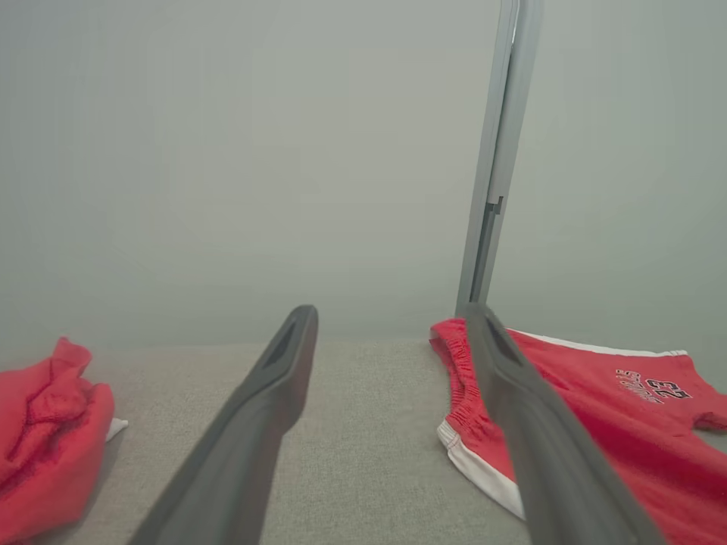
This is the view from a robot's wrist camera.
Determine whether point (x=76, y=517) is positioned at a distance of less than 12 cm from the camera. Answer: No.
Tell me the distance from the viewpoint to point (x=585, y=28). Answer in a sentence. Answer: The distance from the camera to point (x=585, y=28) comes out to 58.3 cm.
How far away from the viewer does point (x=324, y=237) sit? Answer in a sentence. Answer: In camera coordinates, point (x=324, y=237) has a depth of 65.9 cm.
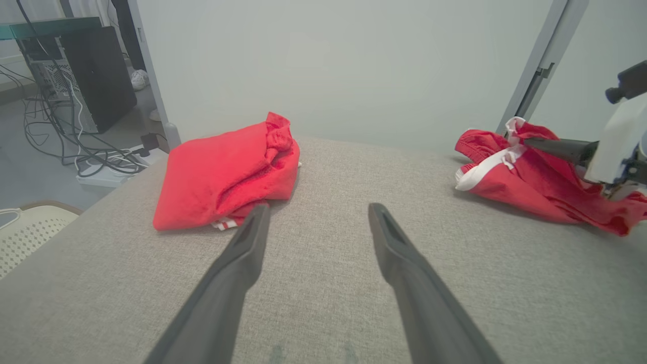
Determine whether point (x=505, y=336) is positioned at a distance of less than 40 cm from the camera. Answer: Yes.
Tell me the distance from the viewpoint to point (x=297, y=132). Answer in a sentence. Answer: The distance from the camera to point (x=297, y=132) comes out to 73.0 cm.
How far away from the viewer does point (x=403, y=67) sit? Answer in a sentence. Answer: In camera coordinates, point (x=403, y=67) has a depth of 60.2 cm.
